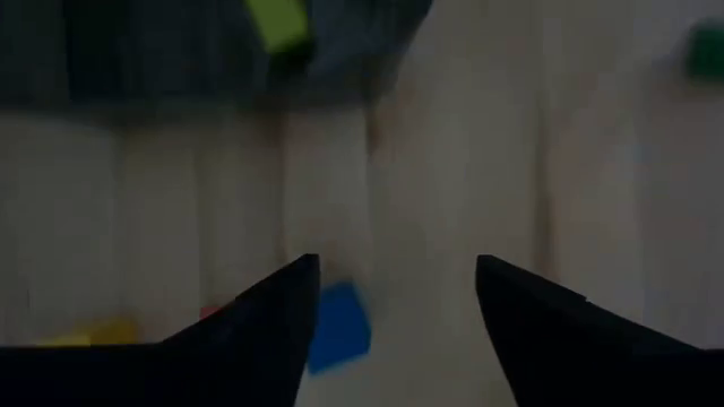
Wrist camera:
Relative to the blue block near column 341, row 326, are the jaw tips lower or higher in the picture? higher
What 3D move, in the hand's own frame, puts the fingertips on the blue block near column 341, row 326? 0.022 meters left, 0.053 meters down, 0.040 meters forward
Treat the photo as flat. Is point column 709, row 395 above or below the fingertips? below
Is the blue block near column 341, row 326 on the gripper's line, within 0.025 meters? nope
